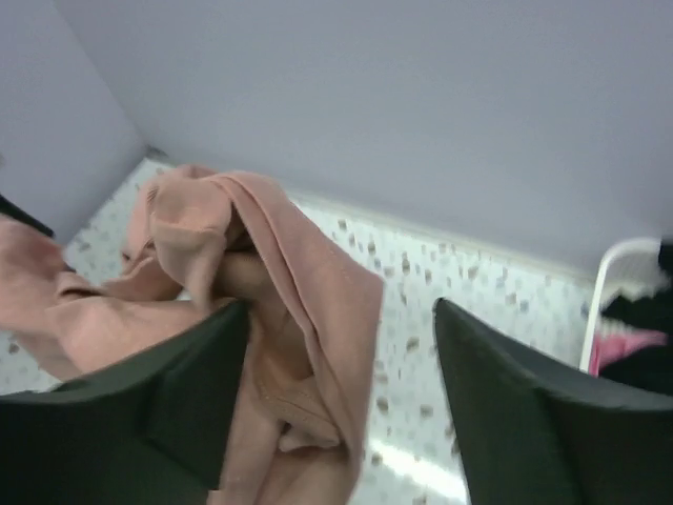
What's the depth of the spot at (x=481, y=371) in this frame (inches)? 4.0 in.
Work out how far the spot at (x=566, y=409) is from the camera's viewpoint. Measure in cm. 6.2 cm.
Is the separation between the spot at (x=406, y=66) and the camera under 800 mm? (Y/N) Y.
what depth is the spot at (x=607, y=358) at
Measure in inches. 21.4 in.
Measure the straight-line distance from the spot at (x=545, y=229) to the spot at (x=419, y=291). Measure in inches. 8.7 in.
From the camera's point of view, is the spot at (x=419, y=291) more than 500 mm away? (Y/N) Y.
